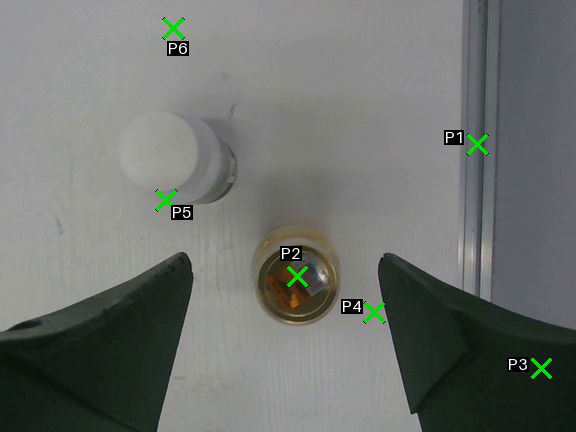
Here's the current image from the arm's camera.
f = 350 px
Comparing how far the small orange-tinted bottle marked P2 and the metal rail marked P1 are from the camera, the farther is the metal rail.
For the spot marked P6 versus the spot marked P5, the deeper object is the spot marked P6.
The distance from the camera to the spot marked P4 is 25.4 cm.
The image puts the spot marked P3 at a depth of 5.5 cm.
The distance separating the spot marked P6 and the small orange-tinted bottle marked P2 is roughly 20.3 cm.
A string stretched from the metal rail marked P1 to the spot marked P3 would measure 24.0 cm.
